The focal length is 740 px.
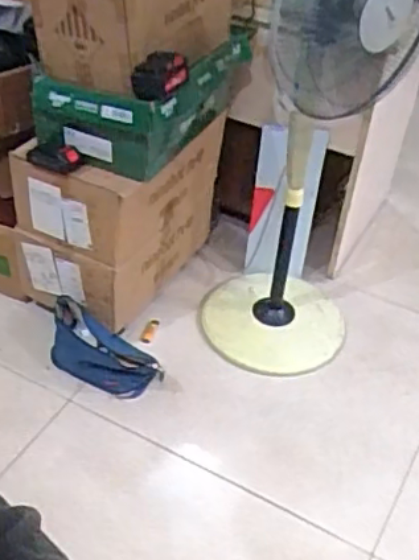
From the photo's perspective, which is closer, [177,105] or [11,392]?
[177,105]

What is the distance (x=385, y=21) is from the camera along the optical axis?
1325mm

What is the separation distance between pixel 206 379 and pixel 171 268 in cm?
31.7

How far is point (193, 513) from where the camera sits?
1667mm

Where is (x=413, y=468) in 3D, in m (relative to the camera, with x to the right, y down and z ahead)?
(0.478, 0.444, 1.752)

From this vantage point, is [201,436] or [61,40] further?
[201,436]

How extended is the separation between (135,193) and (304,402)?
0.690m

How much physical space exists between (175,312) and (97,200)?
455 mm

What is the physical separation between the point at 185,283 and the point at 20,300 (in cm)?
47.1

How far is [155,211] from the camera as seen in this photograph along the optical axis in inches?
71.17

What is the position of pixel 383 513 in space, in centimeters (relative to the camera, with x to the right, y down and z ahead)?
(40.0, 53.6, 169.8)

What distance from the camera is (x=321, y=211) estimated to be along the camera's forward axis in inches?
84.81

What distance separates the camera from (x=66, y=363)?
184.7 cm

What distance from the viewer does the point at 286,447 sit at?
183.5cm

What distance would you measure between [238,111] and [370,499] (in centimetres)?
99.9

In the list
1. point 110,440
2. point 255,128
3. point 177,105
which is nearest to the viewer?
point 177,105

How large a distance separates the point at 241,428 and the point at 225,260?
0.723 meters

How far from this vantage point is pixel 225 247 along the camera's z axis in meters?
2.392

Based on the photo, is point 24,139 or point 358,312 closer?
point 24,139

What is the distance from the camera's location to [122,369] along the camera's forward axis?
71.06 inches

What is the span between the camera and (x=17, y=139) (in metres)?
1.710

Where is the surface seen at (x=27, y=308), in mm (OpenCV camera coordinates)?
(-506, 79, 2017)

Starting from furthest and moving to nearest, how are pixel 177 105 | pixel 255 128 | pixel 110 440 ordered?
pixel 255 128 > pixel 110 440 > pixel 177 105
